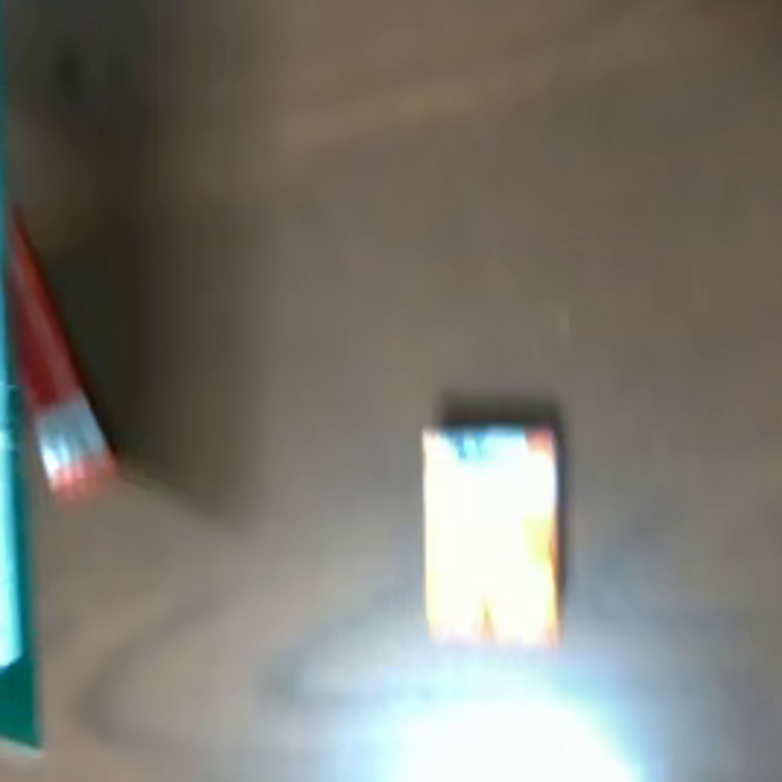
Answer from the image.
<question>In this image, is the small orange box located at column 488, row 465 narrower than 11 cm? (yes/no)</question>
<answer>Yes.</answer>
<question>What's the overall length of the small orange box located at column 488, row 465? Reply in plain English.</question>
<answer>My estimate is 9.2 cm.</answer>
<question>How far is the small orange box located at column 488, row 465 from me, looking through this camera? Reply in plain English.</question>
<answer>Close to 36.9 cm.</answer>
